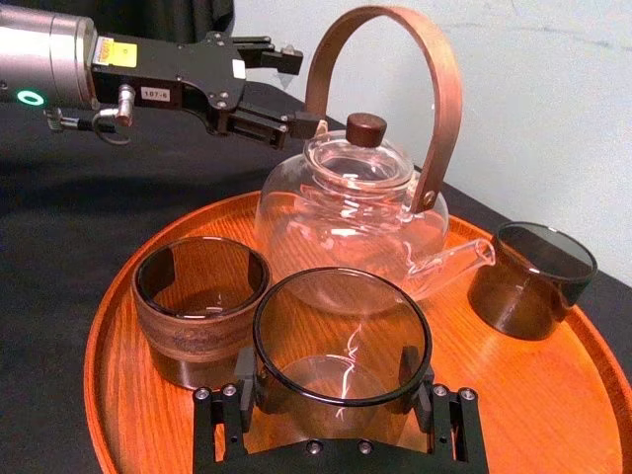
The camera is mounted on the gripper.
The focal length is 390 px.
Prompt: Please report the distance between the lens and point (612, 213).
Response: That's 363 mm.

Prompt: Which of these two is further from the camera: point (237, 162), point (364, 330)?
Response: Point (237, 162), it's more distant.

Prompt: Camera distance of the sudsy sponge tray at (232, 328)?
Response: I don't see the sudsy sponge tray anywhere in the frame.

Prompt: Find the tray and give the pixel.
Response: (554, 396)

